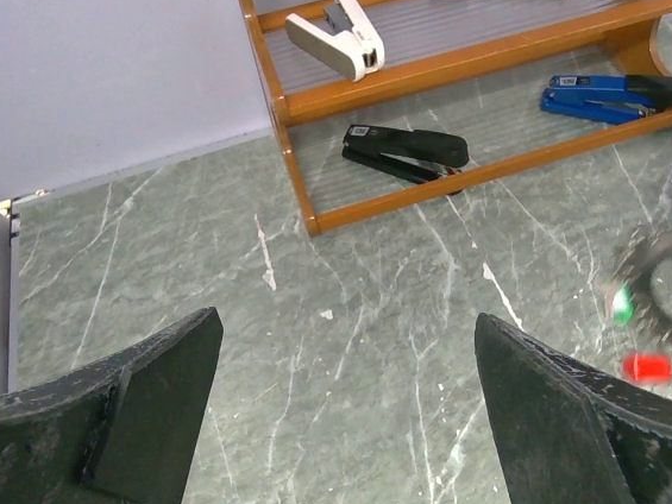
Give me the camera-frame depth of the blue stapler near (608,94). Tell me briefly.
55.7 cm, roughly.
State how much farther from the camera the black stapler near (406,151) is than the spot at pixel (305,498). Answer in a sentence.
The gap is 12.7 cm.
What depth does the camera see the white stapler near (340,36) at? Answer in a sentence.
The camera is 42.4 cm from the white stapler near (340,36).
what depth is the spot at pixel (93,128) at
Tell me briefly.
Somewhere near 56.9 cm.
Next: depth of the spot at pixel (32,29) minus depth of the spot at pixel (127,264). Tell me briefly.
Close to -8.5 cm.
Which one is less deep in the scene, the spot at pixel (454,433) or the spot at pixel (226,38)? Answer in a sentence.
The spot at pixel (454,433) is closer.
